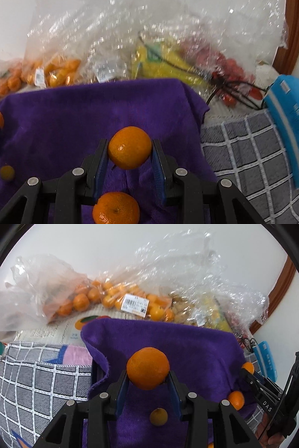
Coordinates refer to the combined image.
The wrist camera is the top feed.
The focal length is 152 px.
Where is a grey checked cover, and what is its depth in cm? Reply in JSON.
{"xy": [245, 159], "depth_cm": 13.8}
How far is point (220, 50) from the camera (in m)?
0.192
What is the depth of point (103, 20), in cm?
23.9
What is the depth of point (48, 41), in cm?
26.6
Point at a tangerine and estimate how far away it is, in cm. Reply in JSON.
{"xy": [130, 147], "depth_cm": 10.2}
